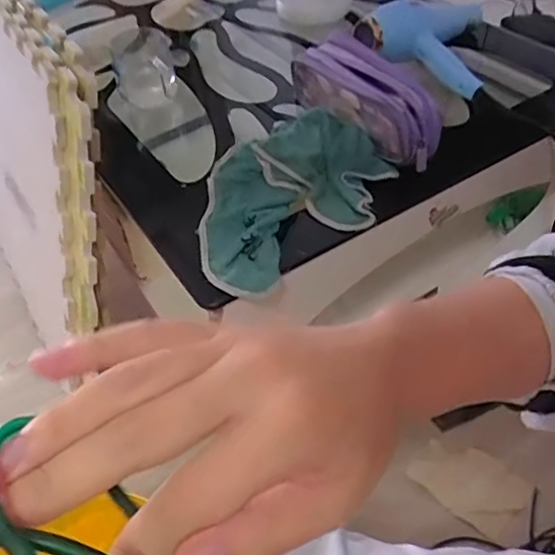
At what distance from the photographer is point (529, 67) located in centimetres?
94.2

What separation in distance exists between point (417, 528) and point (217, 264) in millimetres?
492

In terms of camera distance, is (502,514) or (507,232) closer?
(502,514)

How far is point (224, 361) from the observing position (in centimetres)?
19.6

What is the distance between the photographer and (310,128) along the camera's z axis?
2.316 feet

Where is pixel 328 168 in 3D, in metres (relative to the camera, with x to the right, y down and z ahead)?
(0.059, -0.126, 0.690)

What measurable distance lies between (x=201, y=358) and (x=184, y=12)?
1412 mm

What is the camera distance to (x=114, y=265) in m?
1.071

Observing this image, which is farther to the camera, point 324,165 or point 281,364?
point 324,165

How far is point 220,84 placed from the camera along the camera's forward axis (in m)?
1.030

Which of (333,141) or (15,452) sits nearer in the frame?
(15,452)

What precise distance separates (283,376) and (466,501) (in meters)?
0.758

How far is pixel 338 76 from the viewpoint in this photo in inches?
27.70

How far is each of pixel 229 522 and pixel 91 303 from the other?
2.203ft

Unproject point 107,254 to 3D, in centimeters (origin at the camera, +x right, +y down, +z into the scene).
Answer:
(-30.4, -4.1, 106.7)

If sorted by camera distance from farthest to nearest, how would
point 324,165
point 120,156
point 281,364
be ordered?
point 120,156 → point 324,165 → point 281,364

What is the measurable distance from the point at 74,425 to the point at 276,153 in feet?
1.799

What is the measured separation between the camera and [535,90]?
97.9 cm

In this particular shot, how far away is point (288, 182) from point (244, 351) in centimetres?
50.4

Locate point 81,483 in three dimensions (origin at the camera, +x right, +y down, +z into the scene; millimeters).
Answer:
(-56, 59, 170)

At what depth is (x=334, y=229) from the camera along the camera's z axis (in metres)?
0.661

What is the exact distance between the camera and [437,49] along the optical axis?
0.833 m

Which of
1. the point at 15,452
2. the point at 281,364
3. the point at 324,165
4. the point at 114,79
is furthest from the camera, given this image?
the point at 114,79
